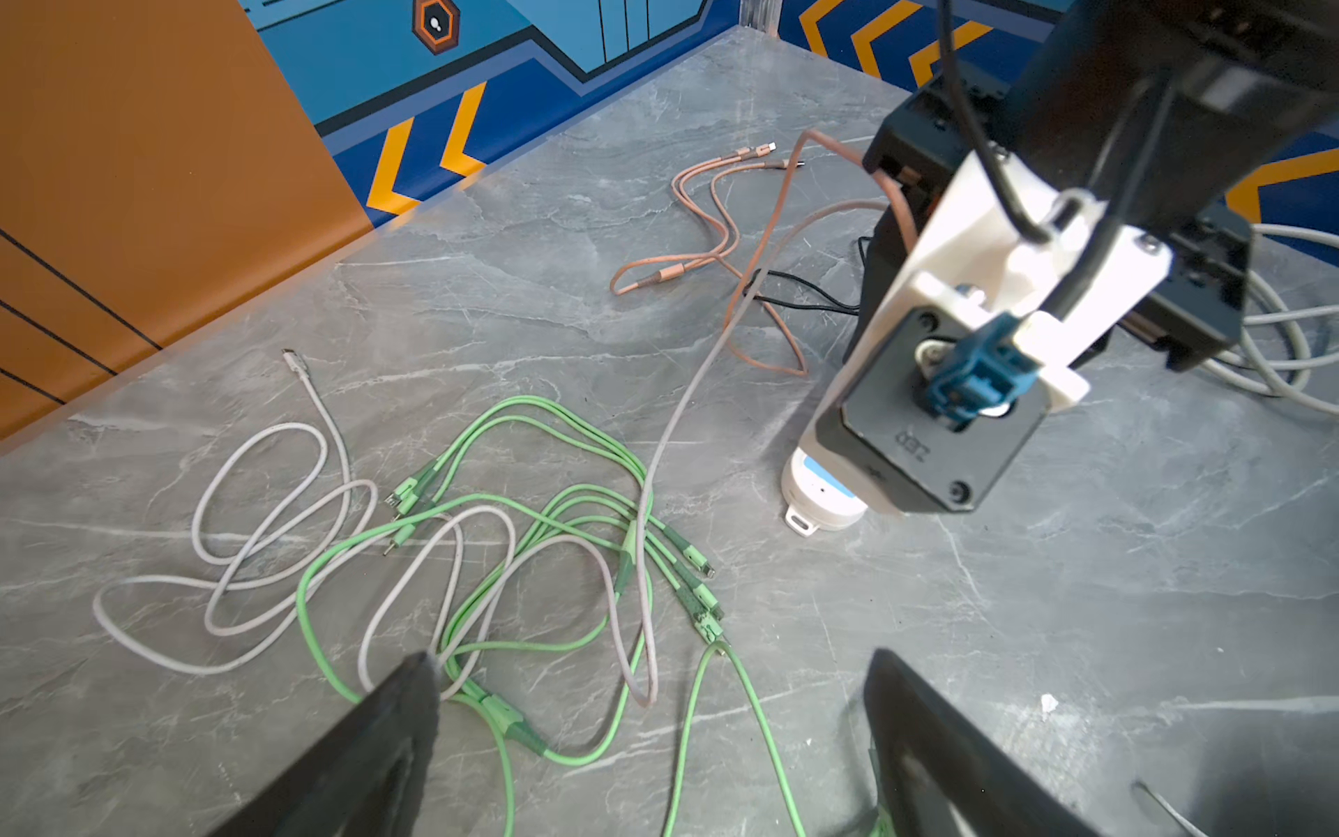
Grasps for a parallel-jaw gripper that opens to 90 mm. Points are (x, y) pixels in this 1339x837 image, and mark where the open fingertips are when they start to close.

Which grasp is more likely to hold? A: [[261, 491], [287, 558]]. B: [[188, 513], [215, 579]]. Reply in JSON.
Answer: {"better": "A", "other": "slips"}

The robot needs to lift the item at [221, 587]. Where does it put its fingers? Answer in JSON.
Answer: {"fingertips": [[255, 499], [279, 568]]}

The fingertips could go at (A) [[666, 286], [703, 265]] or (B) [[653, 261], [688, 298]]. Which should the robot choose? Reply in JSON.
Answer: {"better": "B", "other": "too_narrow"}

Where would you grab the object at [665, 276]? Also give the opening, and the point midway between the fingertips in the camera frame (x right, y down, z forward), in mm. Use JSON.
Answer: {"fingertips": [[674, 258], [702, 291]], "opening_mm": 44, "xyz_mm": [28, -108, 400]}

